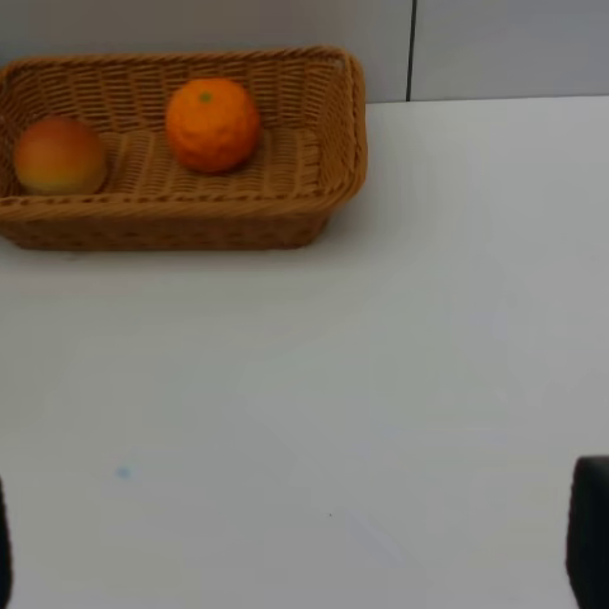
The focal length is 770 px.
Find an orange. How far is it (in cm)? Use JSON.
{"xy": [211, 119], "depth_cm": 56.0}
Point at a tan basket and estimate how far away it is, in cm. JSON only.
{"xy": [277, 202], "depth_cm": 48.9}
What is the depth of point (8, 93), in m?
0.60
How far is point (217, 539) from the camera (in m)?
0.41
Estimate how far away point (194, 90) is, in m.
0.57
